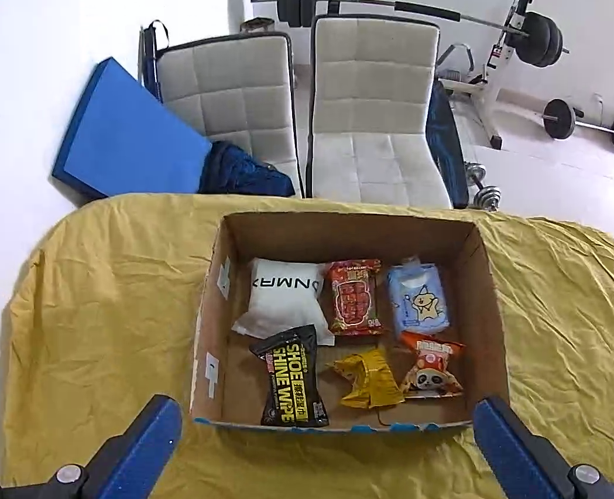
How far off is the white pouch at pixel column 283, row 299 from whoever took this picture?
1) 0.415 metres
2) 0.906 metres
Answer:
1
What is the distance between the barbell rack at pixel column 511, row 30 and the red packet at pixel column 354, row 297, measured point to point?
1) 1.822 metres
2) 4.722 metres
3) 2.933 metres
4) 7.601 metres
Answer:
1
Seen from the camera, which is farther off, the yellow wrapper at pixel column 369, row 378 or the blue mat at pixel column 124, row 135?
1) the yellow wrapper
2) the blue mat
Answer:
2
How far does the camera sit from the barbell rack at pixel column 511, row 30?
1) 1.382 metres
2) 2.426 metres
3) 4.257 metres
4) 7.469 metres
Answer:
1
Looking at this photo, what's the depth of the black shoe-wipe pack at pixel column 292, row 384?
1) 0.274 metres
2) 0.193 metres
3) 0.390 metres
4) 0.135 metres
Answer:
3
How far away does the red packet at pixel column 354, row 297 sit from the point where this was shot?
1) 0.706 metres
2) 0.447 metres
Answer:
2
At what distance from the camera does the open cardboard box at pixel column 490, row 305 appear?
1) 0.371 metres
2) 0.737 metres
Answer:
1
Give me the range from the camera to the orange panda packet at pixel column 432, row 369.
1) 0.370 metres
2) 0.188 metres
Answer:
1
